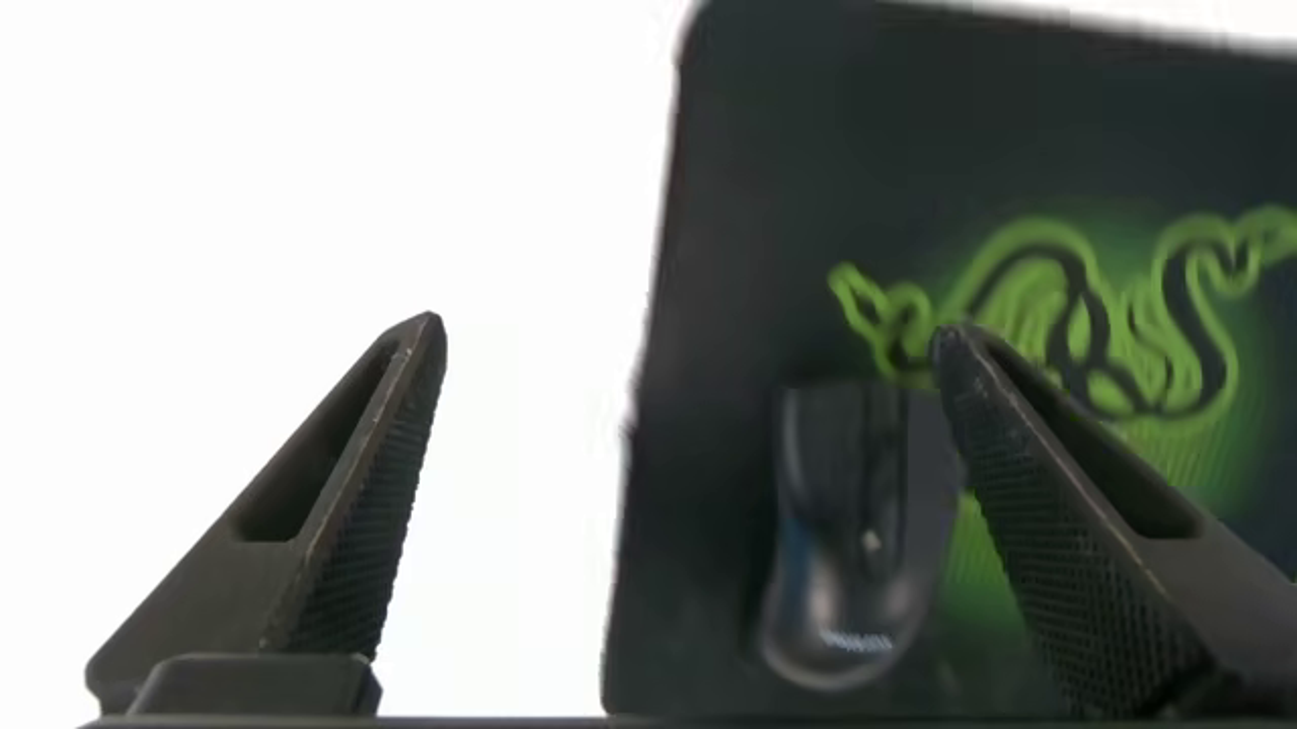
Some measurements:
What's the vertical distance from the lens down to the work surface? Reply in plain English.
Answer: It's 7.9 inches up.
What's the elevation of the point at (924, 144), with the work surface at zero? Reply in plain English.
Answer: Its height is 0.0 inches.
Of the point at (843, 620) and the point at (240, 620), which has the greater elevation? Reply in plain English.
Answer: The point at (240, 620) is higher.
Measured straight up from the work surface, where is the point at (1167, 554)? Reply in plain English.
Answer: It's 5.4 inches up.
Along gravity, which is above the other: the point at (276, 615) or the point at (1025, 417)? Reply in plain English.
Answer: It's the point at (276, 615).
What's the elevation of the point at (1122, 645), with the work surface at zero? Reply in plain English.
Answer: Its height is 5.4 inches.
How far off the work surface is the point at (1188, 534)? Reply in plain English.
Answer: Its height is 5.2 inches.
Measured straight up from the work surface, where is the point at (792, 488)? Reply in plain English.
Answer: It's 1.0 inches up.
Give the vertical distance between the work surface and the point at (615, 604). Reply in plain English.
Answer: It's 0.0 inches up.
